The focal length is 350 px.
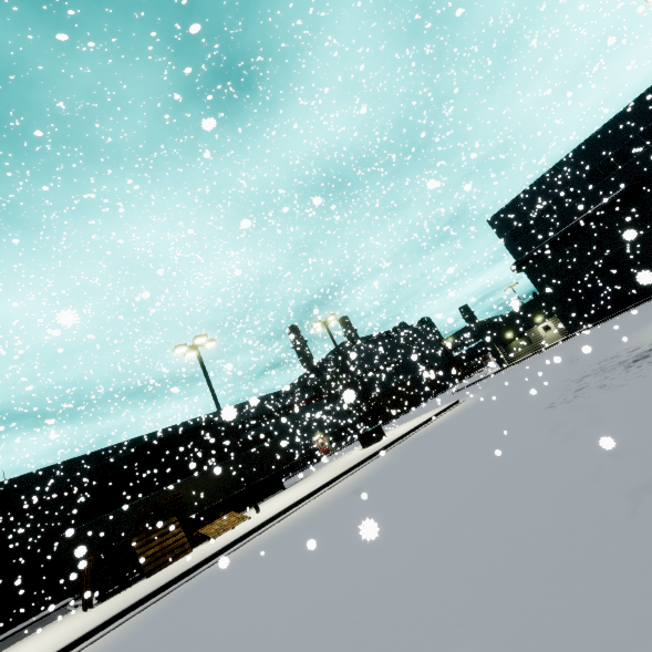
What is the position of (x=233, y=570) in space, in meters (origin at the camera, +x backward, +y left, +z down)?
(-9.45, 2.44, 6.46)

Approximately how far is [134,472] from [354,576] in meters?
30.4

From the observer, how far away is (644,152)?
98.0ft

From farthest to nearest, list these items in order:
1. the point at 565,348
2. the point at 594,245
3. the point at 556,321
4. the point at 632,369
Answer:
the point at 556,321
the point at 594,245
the point at 565,348
the point at 632,369

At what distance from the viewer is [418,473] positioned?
954cm

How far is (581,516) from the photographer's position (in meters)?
3.56

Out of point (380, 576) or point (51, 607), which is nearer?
point (380, 576)

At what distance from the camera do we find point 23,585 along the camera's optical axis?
2853cm

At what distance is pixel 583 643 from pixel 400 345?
73322 mm

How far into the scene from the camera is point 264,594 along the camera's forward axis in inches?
246

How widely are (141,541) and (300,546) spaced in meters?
11.6

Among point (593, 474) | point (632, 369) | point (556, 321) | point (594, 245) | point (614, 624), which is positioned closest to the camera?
point (614, 624)

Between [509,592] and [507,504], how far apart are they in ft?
6.43

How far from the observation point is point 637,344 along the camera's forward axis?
1184cm

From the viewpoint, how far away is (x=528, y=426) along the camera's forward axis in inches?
330

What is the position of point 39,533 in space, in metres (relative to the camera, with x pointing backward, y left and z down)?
(-30.67, 24.36, 17.63)

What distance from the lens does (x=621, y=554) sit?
2785mm

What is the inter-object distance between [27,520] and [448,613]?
40624mm

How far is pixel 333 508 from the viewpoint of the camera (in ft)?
35.3

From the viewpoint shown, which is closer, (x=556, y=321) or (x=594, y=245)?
(x=594, y=245)

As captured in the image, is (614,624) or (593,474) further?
(593,474)

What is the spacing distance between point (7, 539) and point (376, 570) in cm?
3895

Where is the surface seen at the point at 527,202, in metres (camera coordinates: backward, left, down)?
(-36.69, -21.14, -12.96)
